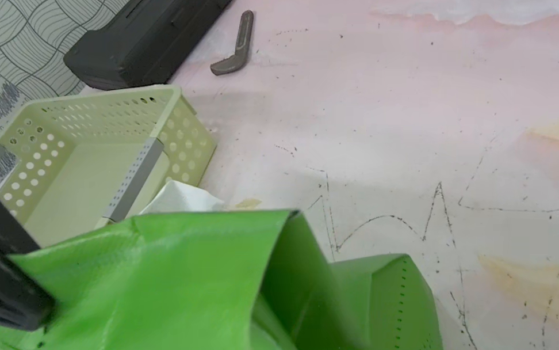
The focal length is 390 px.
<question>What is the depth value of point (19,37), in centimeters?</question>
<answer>70.9</answer>
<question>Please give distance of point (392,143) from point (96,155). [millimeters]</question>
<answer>426</answer>
